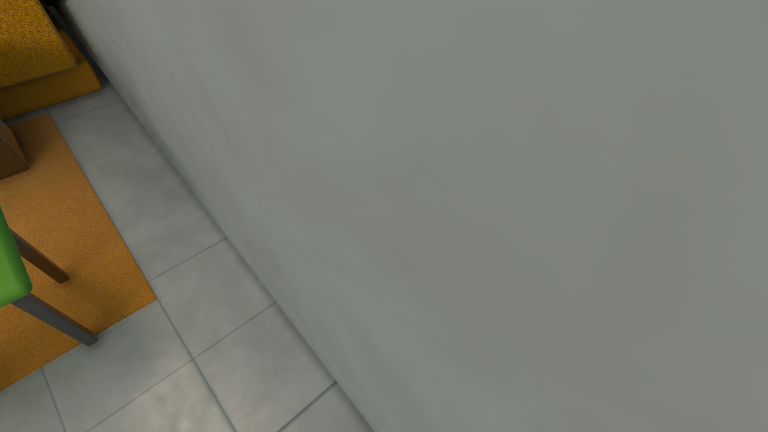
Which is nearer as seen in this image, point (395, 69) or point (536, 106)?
point (536, 106)

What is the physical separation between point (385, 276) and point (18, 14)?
2315 mm

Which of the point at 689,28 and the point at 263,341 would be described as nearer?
the point at 689,28

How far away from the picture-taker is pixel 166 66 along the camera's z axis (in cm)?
84.7

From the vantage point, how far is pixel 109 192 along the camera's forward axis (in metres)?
1.750

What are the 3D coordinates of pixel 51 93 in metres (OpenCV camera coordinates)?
(-1.807, -0.666, 2.010)

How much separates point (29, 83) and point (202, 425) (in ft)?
6.492

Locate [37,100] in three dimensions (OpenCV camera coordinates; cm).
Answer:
(-186.2, -62.1, 198.9)

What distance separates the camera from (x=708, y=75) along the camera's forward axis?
141 millimetres

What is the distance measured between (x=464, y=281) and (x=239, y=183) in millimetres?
701

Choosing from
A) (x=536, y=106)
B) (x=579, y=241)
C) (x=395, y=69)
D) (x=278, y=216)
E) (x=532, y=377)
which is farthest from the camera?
(x=278, y=216)

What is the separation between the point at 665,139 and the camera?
163mm

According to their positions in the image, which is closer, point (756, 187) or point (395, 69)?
point (756, 187)

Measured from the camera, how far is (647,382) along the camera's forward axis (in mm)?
240

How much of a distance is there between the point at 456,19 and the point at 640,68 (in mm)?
100

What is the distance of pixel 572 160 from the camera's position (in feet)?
0.661

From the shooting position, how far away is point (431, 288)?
0.405 metres

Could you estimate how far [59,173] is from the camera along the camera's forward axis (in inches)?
70.16

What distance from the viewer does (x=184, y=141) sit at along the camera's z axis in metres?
1.208

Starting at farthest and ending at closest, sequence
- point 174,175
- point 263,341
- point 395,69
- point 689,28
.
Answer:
1. point 174,175
2. point 263,341
3. point 395,69
4. point 689,28

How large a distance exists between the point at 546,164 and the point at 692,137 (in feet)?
0.228

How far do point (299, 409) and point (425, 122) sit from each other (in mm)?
1297

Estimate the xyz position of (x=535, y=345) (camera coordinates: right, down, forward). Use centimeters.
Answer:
(12.8, 10.9, 31.3)
